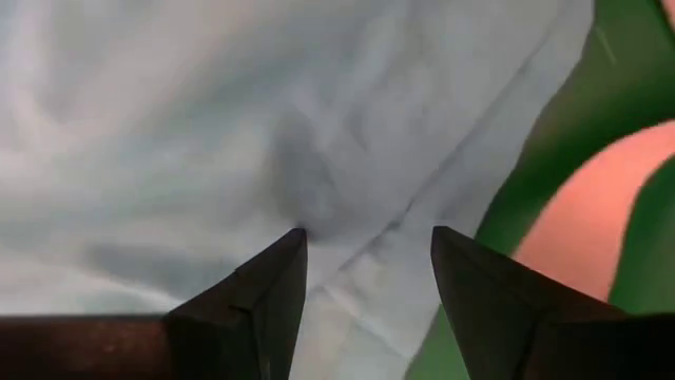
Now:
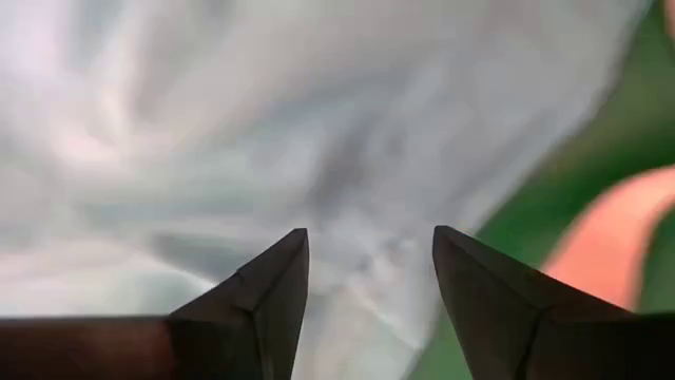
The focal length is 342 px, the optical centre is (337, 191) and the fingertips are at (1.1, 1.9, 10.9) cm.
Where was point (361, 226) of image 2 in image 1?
[336, 225]
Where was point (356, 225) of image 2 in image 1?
[331, 224]
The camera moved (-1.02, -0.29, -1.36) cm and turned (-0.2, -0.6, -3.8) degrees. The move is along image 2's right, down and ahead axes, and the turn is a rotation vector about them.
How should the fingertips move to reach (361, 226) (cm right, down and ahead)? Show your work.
In image 1: (336, 225)
Lens distortion: small
Without the rotation = (336, 225) rotated by (0.2, 0.6, 3.8) degrees = (337, 224)
Disparity in x = 337 − 361 = -24 px
Pixels from centre = 337 − 337 = 0 px
Depth = (focal length × move right − pixels from centre × move ahead) / disparity = (342 × (-1.02) − 0 × (-1.36)) / (-24) = (-348.84 − 0) / (-24) = -348.84 / (-24) = 14.5 cm
Right of the camera = (x − centre x) × depth / focal length = (361 − 337) × 14.5 / 342 = 1.0 cm
Down from the camera = (y − centre y) × depth / focal length = (226 − 191) × 14.5 / 342 = 1.5 cm
Offset = (right, down, depth) − fingertips = (1.0, 1.5, 14.5) − (1.1, 1.9, 10.9) = (-0.1, -0.4, 3.6) cm
Between the fingers? no
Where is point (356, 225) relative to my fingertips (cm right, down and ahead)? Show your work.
In image 1: (331, 224)
Lens distortion: small
Without the rotation = (331, 224) rotated by (0.2, 0.6, 3.8) degrees = (332, 222)
Disparity in x = 332 − 356 = -24 px
Pixels from centre = 332 − 337 = -5 px
Depth = (focal length × move right − pixels from centre × move ahead) / disparity = (342 × (-1.02) − (-5) × (-1.36)) / (-24) = (-348.84 − 6.8) / (-24) = -355.64 / (-24) = 14.8 cm
Right of the camera = (x − centre x) × depth / focal length = (356 − 337) × 14.8 / 342 = 0.8 cm
Down from the camera = (y − centre y) × depth / focal length = (225 − 191) × 14.8 / 342 = 1.5 cm
Offset = (right, down, depth) − fingertips = (0.8, 1.5, 14.8) − (1.1, 1.9, 10.9) = (-0.3, -0.4, 3.9) cm
Between the fingers? no
